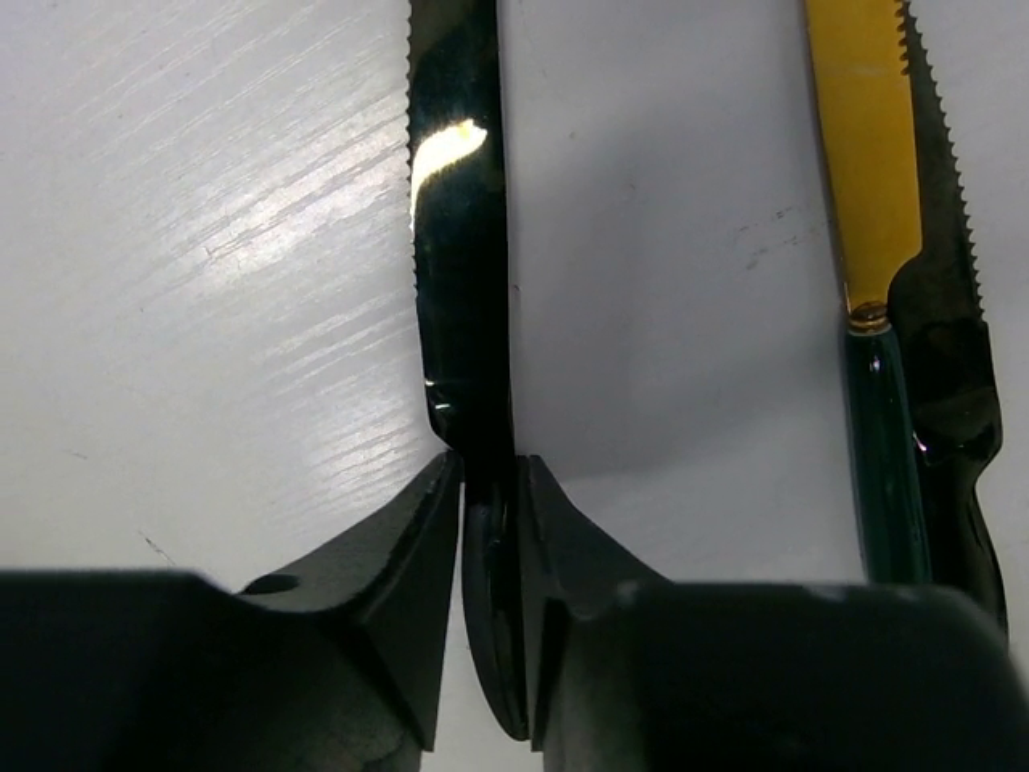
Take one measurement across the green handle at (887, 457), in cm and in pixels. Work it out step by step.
Physical size ≈ 1.2 cm
Endpoints: (854, 461), (913, 454)
Size in the image = sqrt((913 - 854)^2 + (461 - 454)^2) = 59 px
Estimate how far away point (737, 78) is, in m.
0.114
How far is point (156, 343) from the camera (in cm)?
13.9
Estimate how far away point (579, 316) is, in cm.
13.4
